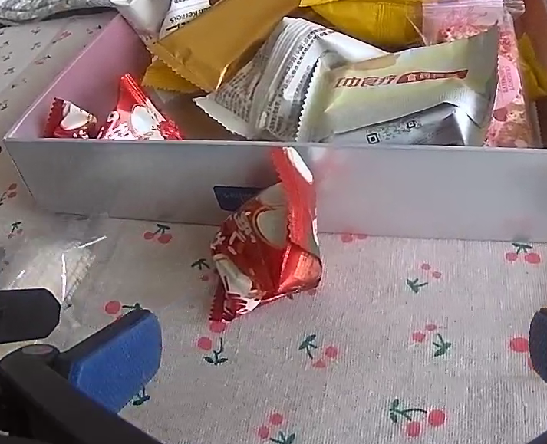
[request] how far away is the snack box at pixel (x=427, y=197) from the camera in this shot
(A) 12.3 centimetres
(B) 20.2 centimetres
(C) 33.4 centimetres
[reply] B
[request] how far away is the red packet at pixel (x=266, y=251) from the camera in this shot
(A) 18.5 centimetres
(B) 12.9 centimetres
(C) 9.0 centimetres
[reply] A
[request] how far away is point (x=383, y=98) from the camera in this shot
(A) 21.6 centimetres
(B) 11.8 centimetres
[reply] A
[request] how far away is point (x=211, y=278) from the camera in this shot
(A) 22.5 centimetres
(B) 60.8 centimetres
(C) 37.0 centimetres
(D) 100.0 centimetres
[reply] A
